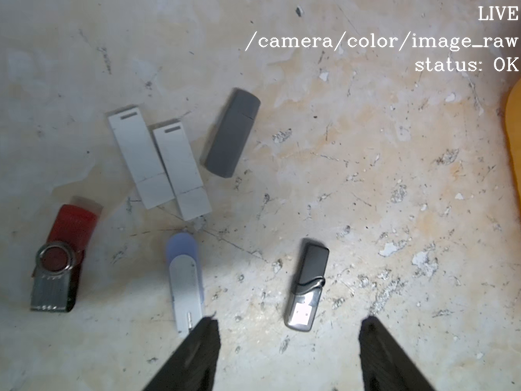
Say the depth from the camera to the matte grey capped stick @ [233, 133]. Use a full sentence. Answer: The camera is 16.8 cm from the matte grey capped stick @ [233, 133].
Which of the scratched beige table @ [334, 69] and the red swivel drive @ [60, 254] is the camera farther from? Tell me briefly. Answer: It would be the scratched beige table.
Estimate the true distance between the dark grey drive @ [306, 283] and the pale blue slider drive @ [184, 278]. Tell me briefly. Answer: It's about 7.6 cm.
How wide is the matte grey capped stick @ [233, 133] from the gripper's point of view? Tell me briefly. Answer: That'd be about 1.9 cm.
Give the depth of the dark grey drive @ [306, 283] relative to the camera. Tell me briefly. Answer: Roughly 17.3 cm from the viewpoint.
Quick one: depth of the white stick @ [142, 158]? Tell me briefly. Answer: Estimated at 15.8 cm.
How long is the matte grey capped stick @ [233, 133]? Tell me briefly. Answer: Roughly 5.5 cm.
